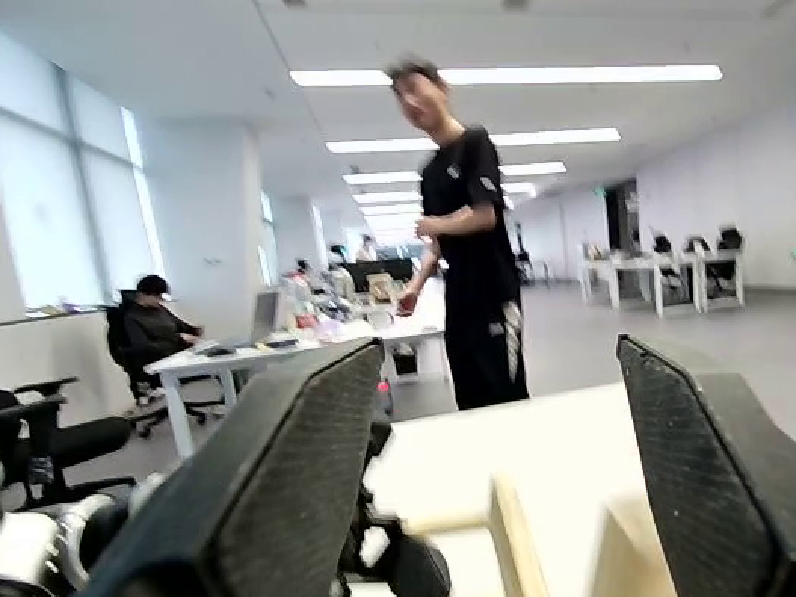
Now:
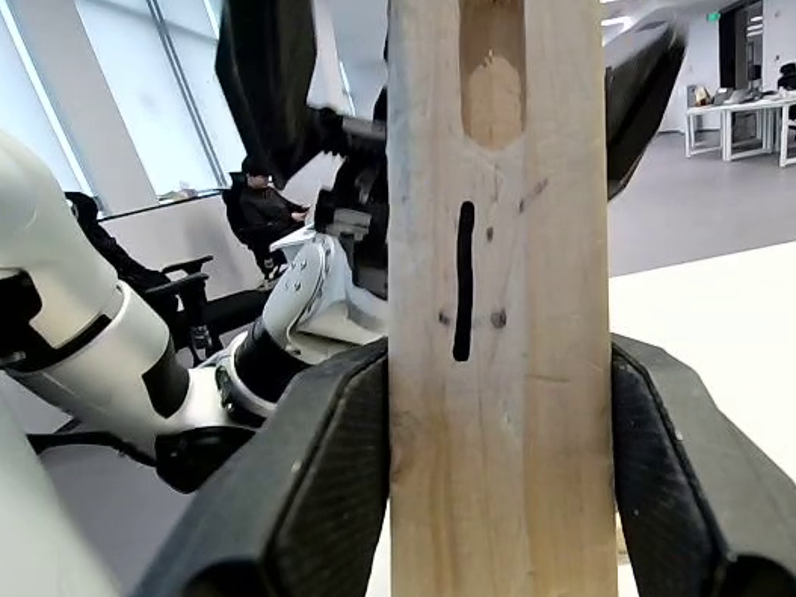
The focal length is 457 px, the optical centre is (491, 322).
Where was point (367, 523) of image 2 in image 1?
on the gripper
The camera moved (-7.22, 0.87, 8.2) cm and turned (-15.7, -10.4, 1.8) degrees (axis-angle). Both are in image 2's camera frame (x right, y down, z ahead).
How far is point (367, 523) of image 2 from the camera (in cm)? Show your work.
In image 1: it moves with the camera, so can't triangulate
Depth ≈ 7.8 cm
